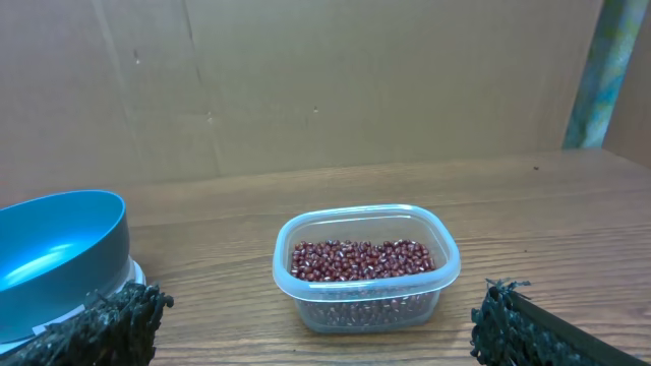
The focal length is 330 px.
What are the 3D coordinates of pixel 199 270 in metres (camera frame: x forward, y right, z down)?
(0.391, -0.146, 0.107)

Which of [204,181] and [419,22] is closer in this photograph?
[419,22]

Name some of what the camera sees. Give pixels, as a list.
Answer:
- blue bowl (57, 258)
- clear plastic tub (364, 298)

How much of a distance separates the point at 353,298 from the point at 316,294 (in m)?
0.029

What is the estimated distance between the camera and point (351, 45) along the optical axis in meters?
0.548

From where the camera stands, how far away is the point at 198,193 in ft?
1.897

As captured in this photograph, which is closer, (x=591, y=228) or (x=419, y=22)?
(x=591, y=228)

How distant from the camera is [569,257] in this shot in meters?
0.361

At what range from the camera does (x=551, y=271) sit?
344 millimetres

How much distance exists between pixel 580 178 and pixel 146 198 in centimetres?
72.2

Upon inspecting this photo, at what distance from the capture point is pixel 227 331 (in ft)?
1.013

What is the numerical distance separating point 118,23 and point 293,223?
1.501 feet

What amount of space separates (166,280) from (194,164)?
29.5cm

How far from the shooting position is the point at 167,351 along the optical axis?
11.60 inches

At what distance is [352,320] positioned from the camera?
28.2 centimetres

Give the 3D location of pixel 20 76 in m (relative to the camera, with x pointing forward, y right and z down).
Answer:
(0.553, -0.510, -0.177)

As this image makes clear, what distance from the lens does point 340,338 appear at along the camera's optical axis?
0.293 m

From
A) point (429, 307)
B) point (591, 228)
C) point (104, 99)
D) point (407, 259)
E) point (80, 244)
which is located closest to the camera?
point (429, 307)
